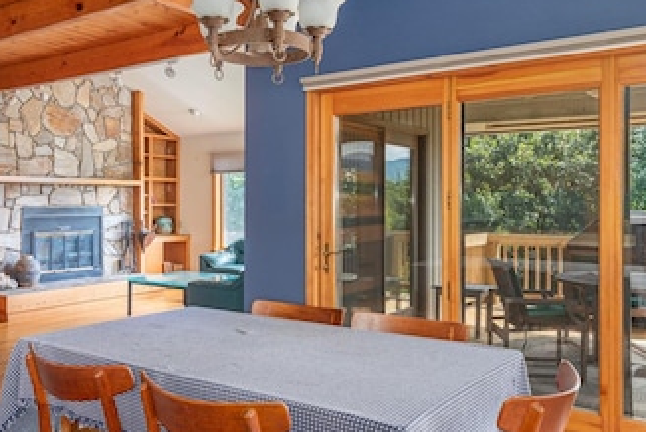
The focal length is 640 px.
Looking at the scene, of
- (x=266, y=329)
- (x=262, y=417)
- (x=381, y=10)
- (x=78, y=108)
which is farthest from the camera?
(x=78, y=108)

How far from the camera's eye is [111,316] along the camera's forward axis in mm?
7085

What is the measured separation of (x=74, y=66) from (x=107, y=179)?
294 cm

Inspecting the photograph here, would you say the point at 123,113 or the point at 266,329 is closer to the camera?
the point at 266,329

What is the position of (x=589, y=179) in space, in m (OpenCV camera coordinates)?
(1.37, -0.19, 3.44)

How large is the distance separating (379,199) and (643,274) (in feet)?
4.95

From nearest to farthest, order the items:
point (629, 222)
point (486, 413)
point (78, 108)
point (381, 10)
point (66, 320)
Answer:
point (486, 413), point (629, 222), point (381, 10), point (66, 320), point (78, 108)

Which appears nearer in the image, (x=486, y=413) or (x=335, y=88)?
(x=486, y=413)

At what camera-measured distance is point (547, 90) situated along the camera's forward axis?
11.5 ft

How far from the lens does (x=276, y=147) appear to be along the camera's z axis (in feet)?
14.5

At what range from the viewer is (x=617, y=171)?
334 centimetres

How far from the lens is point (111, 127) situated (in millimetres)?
8785

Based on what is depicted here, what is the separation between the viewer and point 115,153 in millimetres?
8857

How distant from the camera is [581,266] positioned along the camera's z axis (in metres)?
3.49

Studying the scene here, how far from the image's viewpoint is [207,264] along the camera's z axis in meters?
7.86

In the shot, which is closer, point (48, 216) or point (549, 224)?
point (549, 224)

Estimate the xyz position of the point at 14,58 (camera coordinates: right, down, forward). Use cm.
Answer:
(-314, -160, 619)

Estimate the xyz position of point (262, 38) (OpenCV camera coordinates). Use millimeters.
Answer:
(-208, -594, 2111)

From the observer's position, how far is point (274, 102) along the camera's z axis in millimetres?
4400

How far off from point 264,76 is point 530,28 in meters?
1.78

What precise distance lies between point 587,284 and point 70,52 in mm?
4977

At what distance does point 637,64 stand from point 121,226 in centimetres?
726

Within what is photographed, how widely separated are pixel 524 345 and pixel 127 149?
22.5 feet
